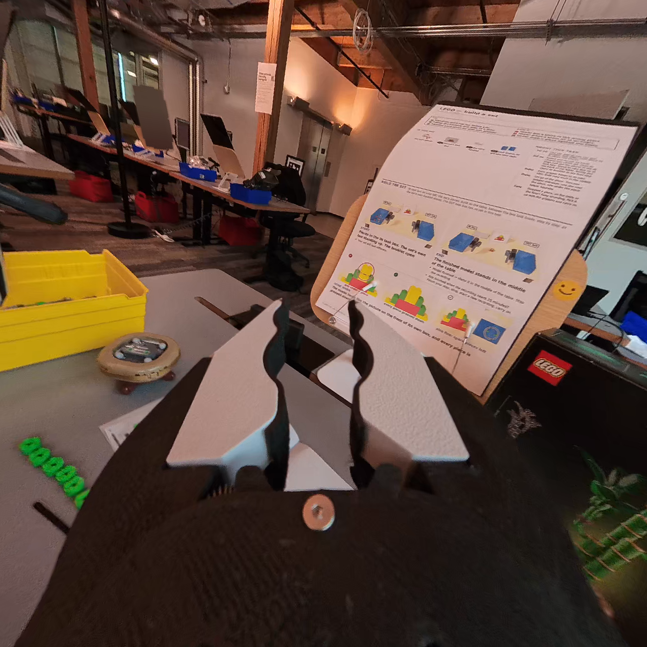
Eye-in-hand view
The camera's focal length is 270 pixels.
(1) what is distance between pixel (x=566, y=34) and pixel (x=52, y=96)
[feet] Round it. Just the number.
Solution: 24
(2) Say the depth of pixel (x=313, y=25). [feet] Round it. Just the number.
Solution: 14
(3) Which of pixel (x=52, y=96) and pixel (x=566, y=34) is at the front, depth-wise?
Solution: pixel (x=566, y=34)
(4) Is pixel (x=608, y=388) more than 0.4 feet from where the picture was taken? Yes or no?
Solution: yes
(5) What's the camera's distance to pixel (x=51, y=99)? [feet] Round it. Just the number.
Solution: 15
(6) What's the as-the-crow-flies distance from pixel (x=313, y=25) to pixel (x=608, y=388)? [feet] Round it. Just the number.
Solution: 20
